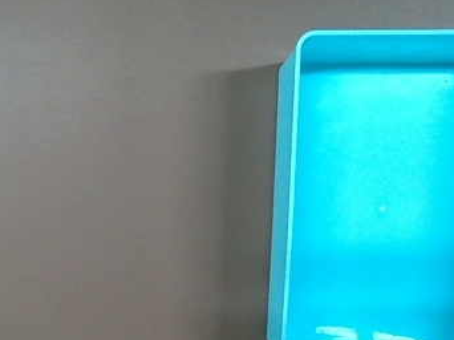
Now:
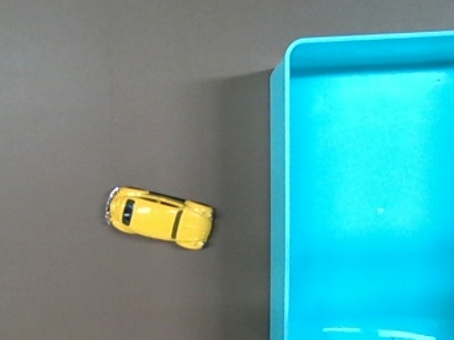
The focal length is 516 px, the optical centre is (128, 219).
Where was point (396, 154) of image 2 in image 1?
[402, 154]
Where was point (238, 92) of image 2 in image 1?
[248, 88]
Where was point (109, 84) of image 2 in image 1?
[121, 76]
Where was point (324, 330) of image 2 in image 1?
[321, 326]
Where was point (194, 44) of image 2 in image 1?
[206, 39]
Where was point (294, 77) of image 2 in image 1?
[303, 72]
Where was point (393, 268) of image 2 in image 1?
[395, 266]
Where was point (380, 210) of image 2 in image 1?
[384, 208]
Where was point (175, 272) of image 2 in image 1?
[181, 264]
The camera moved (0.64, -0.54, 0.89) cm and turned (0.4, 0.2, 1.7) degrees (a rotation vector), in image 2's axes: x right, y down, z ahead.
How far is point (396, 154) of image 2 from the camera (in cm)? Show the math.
Same point in image 1: (402, 154)
Lens distortion: small
With the camera's turn undone = (402, 154) rotated by (-0.4, -0.2, -1.7) degrees = (397, 150)
Parallax in y = 150 − 154 = -4 px, too small to triangulate
Depth by eye ≈ 51.5 cm
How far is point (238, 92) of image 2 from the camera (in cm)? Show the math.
Same point in image 1: (248, 88)
Lens distortion: small
With the camera's turn undone = (248, 88) rotated by (-0.4, -0.2, -1.7) degrees = (242, 88)
Parallax in x = 242 − 238 = 4 px, too small to triangulate
Depth by eye ≈ 51.4 cm
